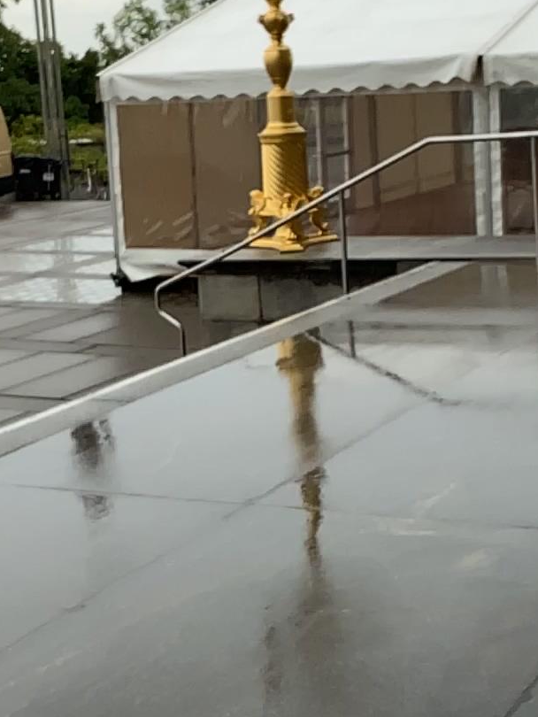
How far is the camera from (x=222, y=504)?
15.6 feet

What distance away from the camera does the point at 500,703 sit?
3.24 meters

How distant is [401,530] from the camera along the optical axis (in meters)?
4.38

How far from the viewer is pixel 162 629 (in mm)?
3786

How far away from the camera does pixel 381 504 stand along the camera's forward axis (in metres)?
4.64
